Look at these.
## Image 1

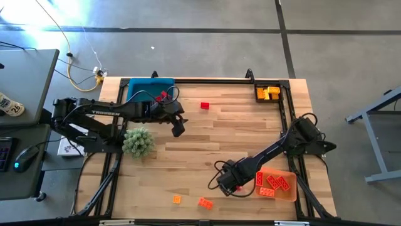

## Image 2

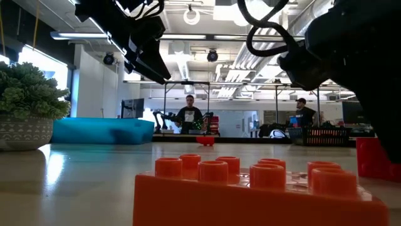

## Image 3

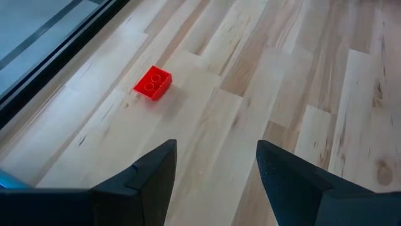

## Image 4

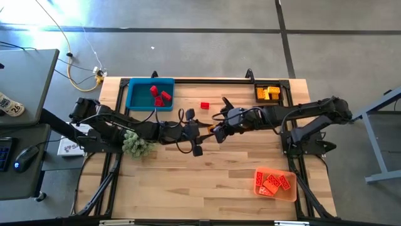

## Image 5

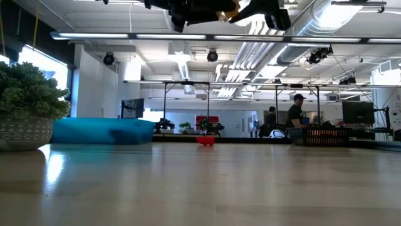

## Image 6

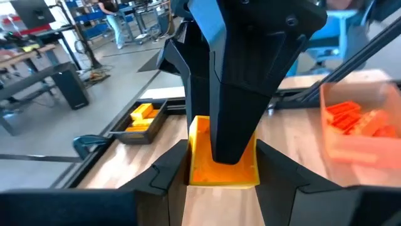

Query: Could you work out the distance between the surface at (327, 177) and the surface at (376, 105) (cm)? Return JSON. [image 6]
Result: {"value_cm": 24}
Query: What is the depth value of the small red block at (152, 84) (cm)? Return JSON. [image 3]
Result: {"value_cm": 28}
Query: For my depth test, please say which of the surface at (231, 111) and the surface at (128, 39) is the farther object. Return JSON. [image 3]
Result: {"value": "surface at (128, 39)"}
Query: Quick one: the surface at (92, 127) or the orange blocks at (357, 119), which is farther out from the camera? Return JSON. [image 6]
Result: {"value": "surface at (92, 127)"}
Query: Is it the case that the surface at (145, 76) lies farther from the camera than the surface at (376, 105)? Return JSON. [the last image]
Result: {"value": true}
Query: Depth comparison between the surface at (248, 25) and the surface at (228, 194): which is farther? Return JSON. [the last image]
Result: {"value": "surface at (228, 194)"}
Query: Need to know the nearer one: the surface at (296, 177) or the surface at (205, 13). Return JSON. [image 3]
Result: {"value": "surface at (296, 177)"}
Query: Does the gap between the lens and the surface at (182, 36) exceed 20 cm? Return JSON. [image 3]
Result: {"value": true}
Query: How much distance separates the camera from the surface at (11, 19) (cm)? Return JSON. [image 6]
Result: {"value_cm": 304}
